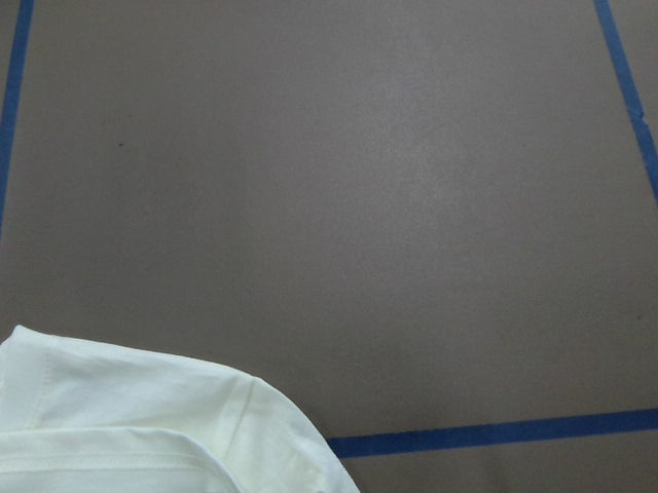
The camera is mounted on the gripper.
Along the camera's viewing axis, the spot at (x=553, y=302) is 26.3cm out.
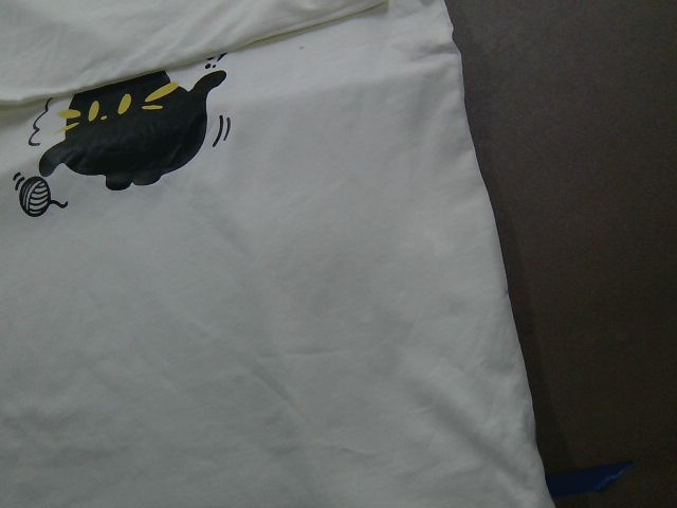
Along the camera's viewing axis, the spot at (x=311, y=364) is 27.8cm out.
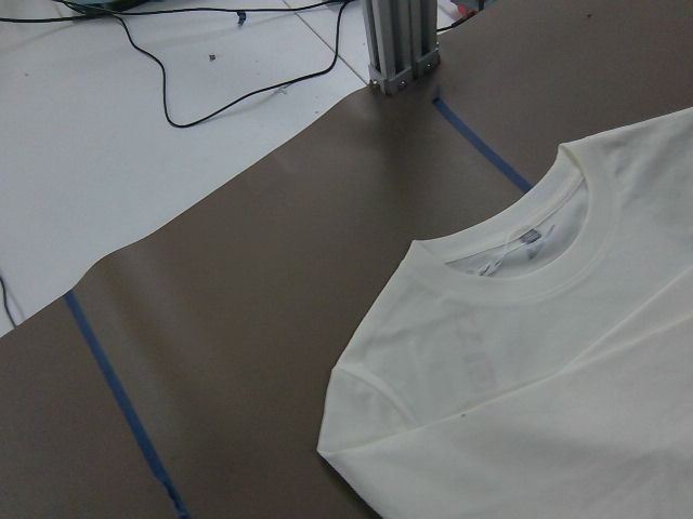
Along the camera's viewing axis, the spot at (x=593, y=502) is 34.7cm out.
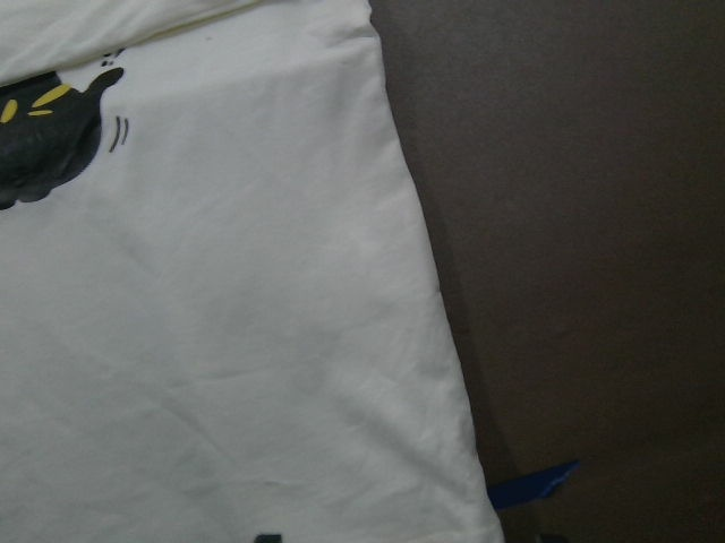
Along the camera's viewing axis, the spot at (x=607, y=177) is 24.7cm out.
